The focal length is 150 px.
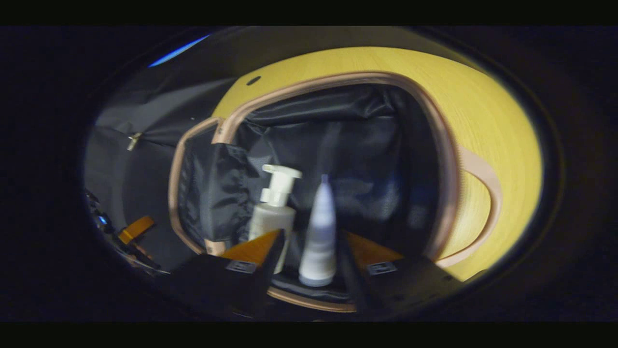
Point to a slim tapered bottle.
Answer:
[318,237]

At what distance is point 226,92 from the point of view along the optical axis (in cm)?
39.5

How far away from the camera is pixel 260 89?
0.334 m

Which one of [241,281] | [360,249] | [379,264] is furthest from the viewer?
[360,249]

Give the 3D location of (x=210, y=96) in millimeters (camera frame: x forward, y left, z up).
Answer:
(347, 394, 404)

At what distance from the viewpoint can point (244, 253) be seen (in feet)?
0.312

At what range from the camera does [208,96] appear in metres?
0.338

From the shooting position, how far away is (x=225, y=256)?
0.279 feet

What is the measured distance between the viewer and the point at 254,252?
0.102 meters

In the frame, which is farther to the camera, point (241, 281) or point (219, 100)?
point (219, 100)

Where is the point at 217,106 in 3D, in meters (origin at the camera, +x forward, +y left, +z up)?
(0.443, 0.407, 0.399)

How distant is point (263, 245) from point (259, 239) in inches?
0.62

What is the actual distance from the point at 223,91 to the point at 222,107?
0.307 ft

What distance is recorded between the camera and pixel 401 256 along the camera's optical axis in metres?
0.080

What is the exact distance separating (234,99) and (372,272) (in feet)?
2.170

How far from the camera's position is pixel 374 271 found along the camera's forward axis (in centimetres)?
7.0

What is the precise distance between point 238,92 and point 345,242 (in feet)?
2.058

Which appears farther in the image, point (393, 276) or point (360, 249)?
point (360, 249)
